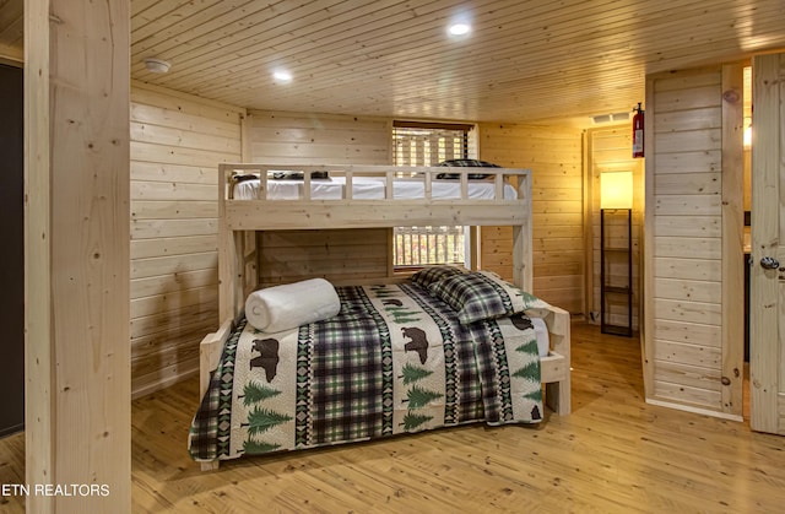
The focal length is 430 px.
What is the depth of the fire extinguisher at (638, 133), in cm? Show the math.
Opposite edges: (638, 102), (638, 158)
Actual size ≈ 39.2 cm
Size in the image = 158 - 102 = 56 px
Distance = focal length * actual size / size in the image = 430 * 39.2 / 56 = 301.0 cm
